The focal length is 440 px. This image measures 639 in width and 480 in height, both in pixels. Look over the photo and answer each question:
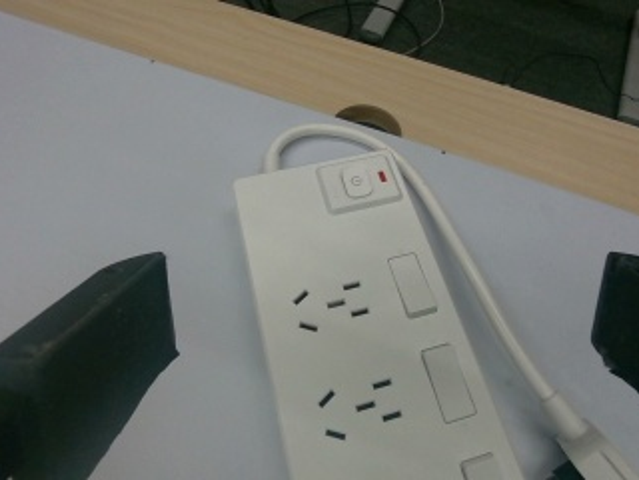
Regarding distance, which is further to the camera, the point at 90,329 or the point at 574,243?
the point at 574,243

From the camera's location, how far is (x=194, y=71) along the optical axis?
32.4cm

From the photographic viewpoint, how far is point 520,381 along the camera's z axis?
201mm

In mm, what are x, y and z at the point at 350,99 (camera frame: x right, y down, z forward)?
(23, -102, 313)

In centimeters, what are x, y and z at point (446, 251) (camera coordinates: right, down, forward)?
(6.8, 0.6, 23.0)

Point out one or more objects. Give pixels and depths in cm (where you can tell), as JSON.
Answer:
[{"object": "round white cord", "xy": [480, 289]}, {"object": "square switch", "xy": [358, 187], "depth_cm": 21.7}]

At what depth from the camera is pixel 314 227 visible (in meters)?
0.210

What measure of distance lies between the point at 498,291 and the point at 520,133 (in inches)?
5.48

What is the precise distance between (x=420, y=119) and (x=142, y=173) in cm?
18.7

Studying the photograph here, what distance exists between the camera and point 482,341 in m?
0.210

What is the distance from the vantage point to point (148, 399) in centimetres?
19.7

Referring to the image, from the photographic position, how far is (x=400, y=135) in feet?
0.975

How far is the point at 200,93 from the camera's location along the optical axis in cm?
28.2

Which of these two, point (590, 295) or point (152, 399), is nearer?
point (152, 399)

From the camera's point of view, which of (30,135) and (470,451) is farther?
(30,135)

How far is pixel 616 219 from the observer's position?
24.1cm

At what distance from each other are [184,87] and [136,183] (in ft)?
0.252

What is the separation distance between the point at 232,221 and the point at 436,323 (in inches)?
4.74
